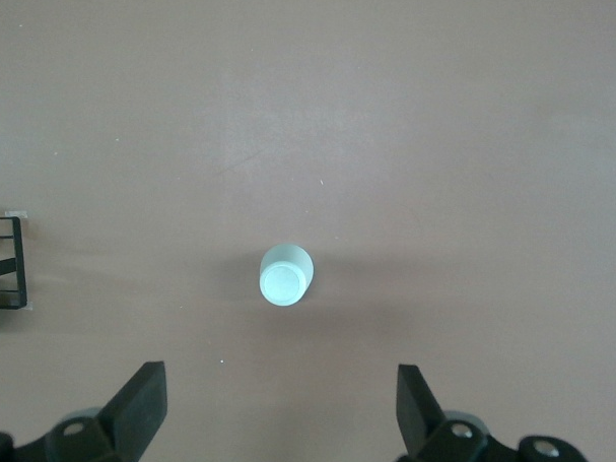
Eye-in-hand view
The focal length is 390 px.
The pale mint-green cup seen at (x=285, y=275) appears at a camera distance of 48 cm.
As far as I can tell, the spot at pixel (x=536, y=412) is 58 cm from the camera.
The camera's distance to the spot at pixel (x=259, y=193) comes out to 55 cm.
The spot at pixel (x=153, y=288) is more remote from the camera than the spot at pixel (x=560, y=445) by 47 cm.
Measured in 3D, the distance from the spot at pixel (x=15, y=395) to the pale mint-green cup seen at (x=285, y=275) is 47 cm.
